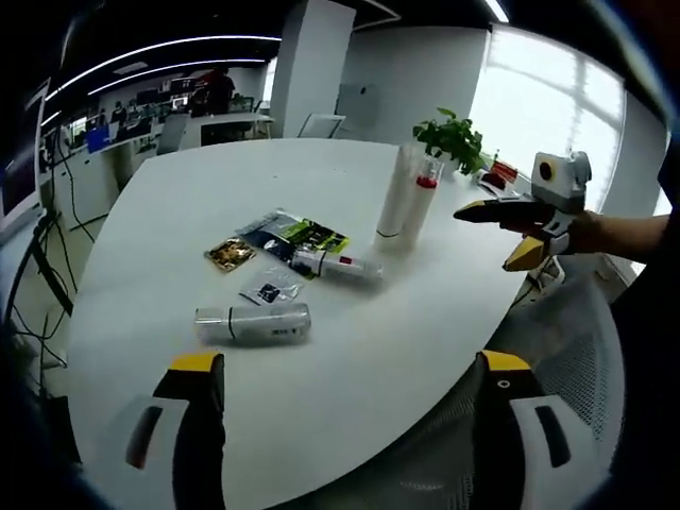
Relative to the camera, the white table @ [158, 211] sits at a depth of 36.1 centimetres.
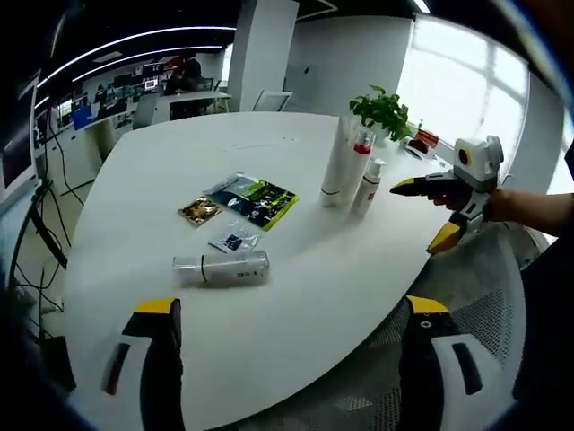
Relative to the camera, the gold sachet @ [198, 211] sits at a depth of 31.4 centimetres.
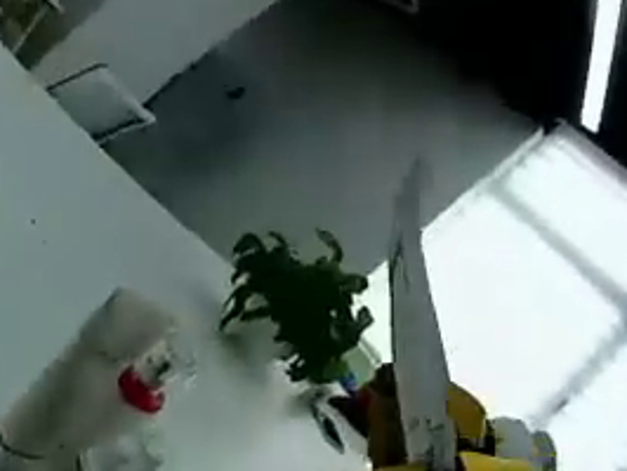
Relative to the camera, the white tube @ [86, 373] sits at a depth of 28.1 centimetres.
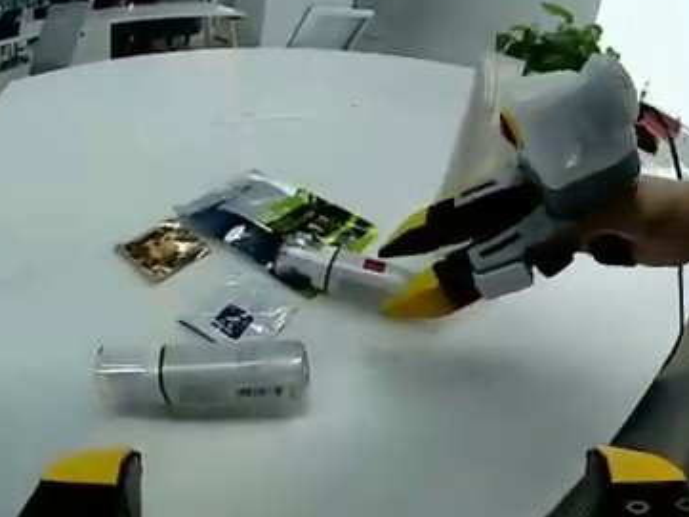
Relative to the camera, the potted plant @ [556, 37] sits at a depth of 83.5 centimetres.
